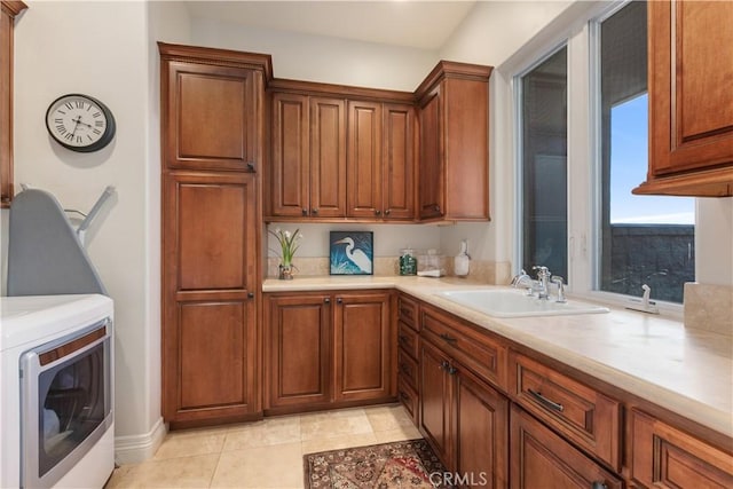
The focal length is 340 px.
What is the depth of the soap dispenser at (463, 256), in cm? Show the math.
Endpoints: (464, 240), (460, 277)
True size ≈ 30.1 cm
Apparent size = √((464 - 460)² + (277 - 240)²) = 37 px
Distance = focal length × true size / apparent size = 340 × 30.1 / 37 = 276.6 cm
